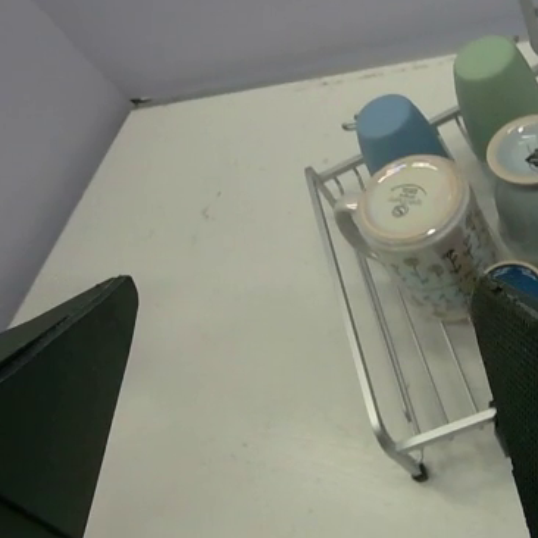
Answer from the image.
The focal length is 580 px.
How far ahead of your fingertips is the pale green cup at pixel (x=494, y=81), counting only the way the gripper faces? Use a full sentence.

The approach-axis offset between the TCP and the pale green cup at pixel (x=494, y=81) is 30.1 cm.

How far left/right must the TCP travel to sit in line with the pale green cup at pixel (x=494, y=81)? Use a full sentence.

Lining my fingers up with the pale green cup at pixel (x=494, y=81) takes a sideways move of 15.6 cm to the right.

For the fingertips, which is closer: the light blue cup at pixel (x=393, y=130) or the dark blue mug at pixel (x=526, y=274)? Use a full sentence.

The jaws are nearer to one of the light blue cup at pixel (x=393, y=130) and the dark blue mug at pixel (x=526, y=274), namely the dark blue mug.

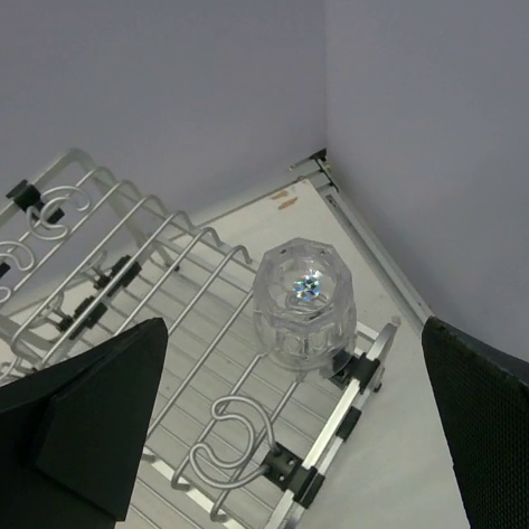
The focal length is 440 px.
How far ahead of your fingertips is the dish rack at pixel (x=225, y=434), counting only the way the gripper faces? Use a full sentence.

The approach-axis offset between the TCP and the dish rack is 8.5 cm.

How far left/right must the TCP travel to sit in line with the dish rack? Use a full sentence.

Lining my fingers up with the dish rack takes a sideways move of 7.5 cm to the left.

